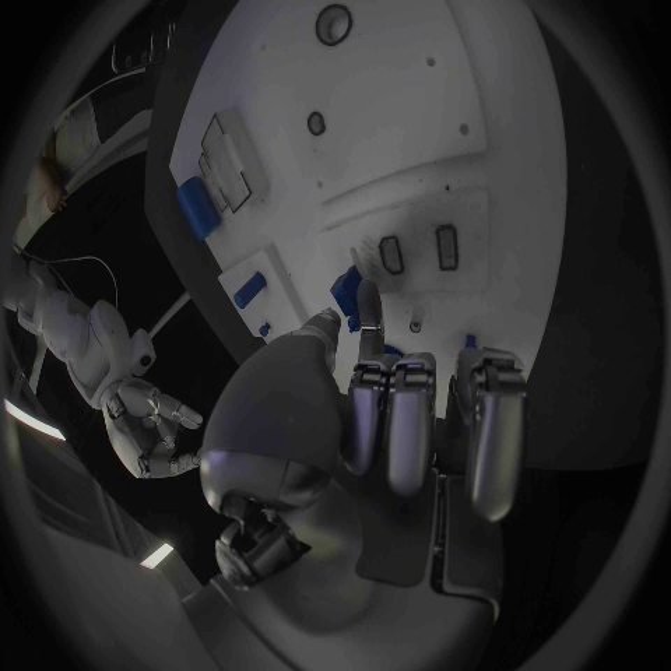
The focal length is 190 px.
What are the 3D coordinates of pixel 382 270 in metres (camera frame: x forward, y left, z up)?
(0.134, -0.032, 0.038)

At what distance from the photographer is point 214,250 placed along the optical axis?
0.790 ft

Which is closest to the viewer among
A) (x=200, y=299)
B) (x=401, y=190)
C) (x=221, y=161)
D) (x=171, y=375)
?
(x=401, y=190)

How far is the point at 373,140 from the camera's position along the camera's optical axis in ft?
0.272

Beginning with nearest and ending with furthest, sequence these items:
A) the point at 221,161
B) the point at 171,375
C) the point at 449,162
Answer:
the point at 449,162
the point at 221,161
the point at 171,375

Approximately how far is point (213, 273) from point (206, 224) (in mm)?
153

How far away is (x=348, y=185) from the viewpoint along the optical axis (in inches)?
4.17

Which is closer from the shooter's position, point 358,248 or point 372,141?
point 372,141

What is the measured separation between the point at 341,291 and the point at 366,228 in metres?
0.039

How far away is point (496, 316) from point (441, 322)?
4.6 cm

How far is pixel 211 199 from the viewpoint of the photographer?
0.577 feet

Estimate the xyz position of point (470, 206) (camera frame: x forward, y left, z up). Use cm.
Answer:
(7.8, -7.1, 5.6)

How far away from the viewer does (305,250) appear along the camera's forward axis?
16.8cm

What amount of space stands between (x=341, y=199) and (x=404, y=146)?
0.055m

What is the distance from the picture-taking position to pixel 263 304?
9.20 inches

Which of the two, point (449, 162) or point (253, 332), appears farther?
point (253, 332)

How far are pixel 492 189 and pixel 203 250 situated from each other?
39.1cm

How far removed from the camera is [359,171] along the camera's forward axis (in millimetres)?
97

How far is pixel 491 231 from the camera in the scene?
0.280ft

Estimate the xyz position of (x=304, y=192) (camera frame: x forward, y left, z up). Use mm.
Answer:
(132, 27, 90)

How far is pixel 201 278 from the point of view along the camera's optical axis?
0.348 meters

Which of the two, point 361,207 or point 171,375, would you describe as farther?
point 171,375
